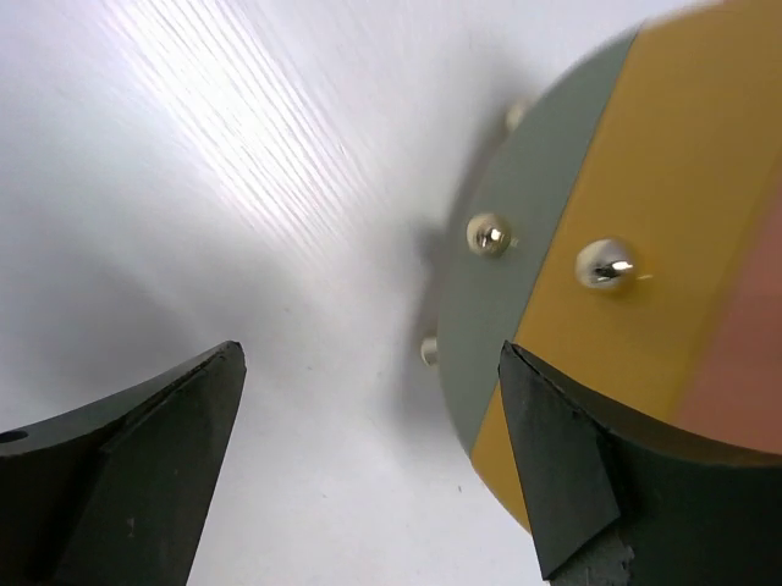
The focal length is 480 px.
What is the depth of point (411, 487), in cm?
35.1
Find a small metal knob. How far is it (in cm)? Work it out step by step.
Location: (604, 263)
Edge pixels: (576, 264), (634, 264)
Apparent size = 634 − 576 = 58 px
True size ≈ 2.1 cm
Distance = focal length × true size / apparent size = 480 × 2.1 / 58 = 17.4 cm
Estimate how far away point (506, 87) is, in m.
0.300
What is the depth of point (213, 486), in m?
0.124
